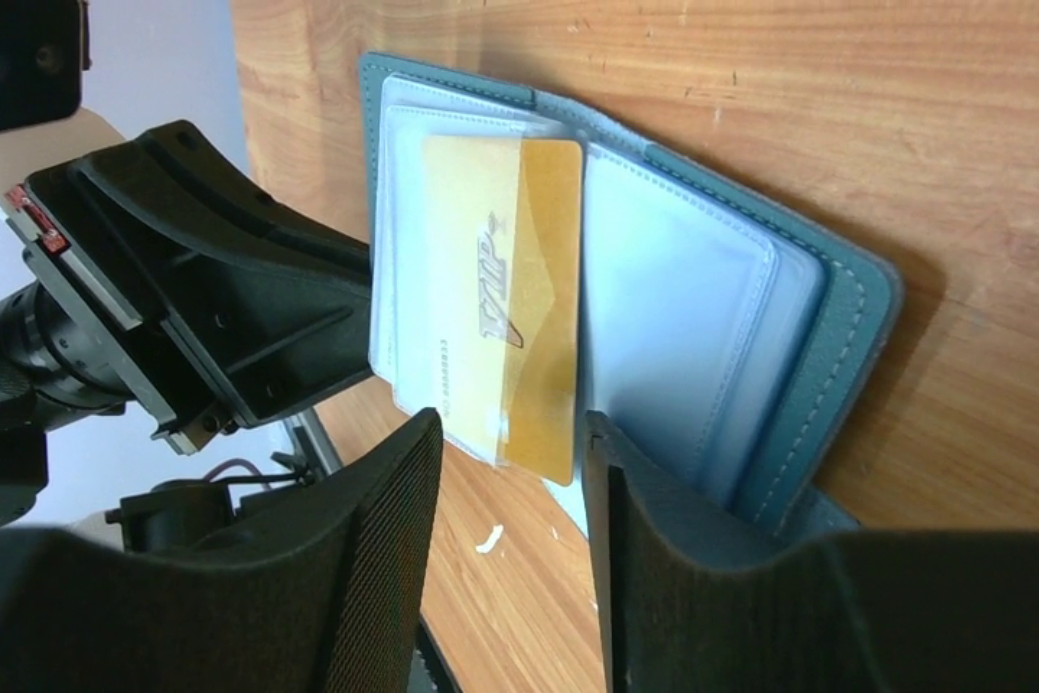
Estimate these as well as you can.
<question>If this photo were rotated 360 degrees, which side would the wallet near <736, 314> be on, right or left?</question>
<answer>right</answer>
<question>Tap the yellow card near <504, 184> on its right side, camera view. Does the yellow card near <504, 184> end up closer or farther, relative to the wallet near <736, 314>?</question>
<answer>farther</answer>
